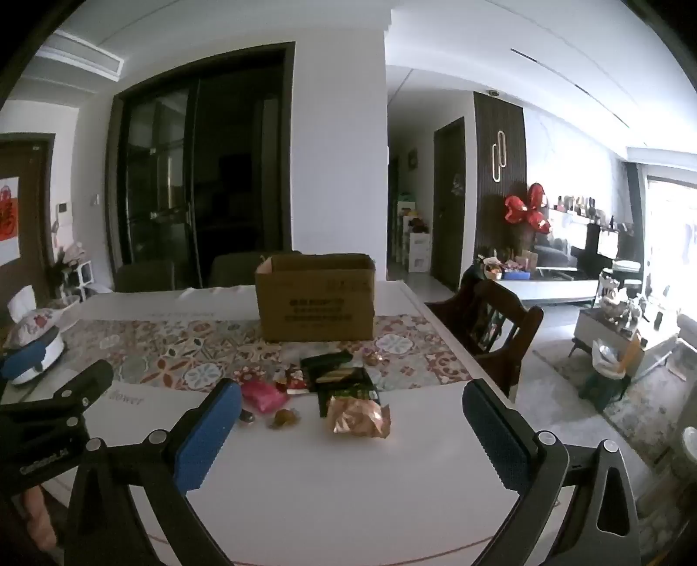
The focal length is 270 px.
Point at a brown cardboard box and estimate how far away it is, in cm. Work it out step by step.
Location: (308, 297)
Endpoints: (257, 297), (373, 297)
Size in the image = 373 - 257 = 116 px
Real size ≈ 22.6 cm
Depth = focal length * real size / size in the image = 270 * 22.6 / 116 = 52.6 cm
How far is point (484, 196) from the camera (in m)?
2.347
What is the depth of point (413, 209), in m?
4.163
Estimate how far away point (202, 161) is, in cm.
147.7
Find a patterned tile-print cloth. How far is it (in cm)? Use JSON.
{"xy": [187, 356], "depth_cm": 46.8}
